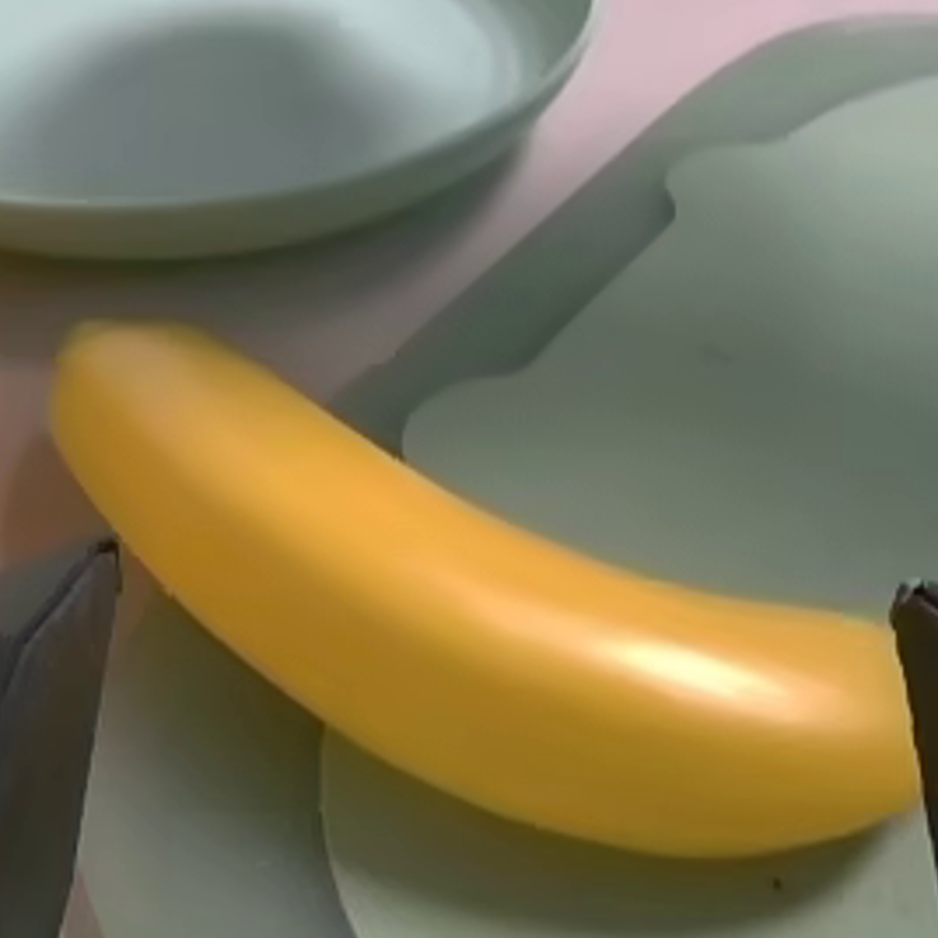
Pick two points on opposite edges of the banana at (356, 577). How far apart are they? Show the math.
Physical size ≈ 12.9 cm
Endpoints: (61, 451), (900, 811)
Apparent size = √((900 − 61)² + (811 − 451)²) = 913 px
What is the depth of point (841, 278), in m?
0.269
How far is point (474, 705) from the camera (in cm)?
17.0
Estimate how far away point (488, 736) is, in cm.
17.0
